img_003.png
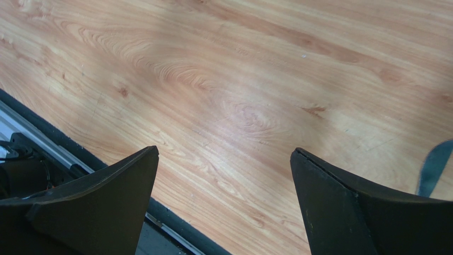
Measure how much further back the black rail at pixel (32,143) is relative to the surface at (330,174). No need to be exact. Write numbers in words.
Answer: Thirty-one centimetres
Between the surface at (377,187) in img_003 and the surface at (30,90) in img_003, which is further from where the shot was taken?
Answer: The surface at (30,90) in img_003
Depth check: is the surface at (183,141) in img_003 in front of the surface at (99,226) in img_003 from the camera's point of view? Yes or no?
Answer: No
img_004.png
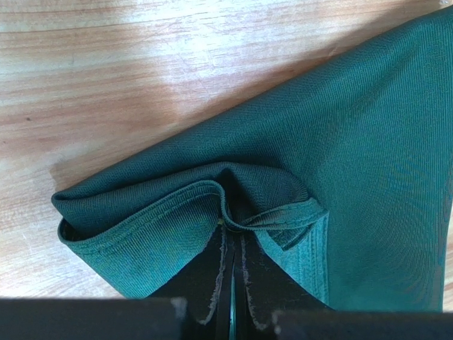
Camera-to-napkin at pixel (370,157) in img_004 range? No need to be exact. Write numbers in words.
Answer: Sixteen centimetres
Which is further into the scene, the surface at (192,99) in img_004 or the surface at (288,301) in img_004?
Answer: The surface at (192,99) in img_004
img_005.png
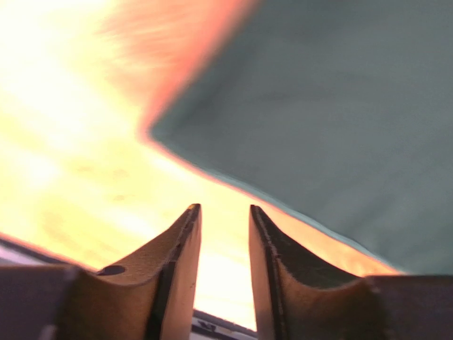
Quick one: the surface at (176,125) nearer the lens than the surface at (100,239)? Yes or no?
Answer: Yes
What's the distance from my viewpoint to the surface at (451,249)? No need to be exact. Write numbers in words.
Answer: Thirty-five centimetres
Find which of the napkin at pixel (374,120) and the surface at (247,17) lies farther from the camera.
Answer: The napkin at pixel (374,120)
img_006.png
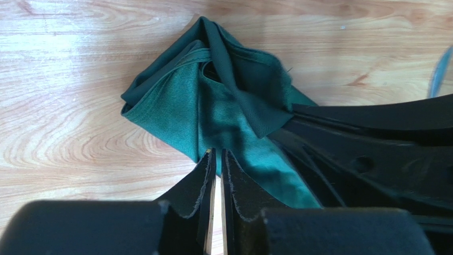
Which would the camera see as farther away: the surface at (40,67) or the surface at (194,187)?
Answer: The surface at (40,67)
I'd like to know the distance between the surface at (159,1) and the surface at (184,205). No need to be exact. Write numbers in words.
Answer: Thirteen centimetres
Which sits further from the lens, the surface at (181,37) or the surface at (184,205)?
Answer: The surface at (181,37)
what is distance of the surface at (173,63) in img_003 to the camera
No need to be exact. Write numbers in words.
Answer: Thirty centimetres
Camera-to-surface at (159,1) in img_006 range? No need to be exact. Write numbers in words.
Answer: Sixteen centimetres
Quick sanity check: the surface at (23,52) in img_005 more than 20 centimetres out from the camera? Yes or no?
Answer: No
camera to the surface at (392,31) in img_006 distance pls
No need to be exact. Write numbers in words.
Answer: Twenty-three centimetres
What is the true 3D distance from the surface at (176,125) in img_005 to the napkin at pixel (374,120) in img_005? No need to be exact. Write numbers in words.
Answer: Thirteen centimetres
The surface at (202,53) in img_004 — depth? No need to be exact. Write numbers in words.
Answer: Eleven centimetres
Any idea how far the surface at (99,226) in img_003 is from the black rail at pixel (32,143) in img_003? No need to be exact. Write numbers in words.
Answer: Forty-four centimetres
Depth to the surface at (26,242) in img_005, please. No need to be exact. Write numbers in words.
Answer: Twenty-two centimetres
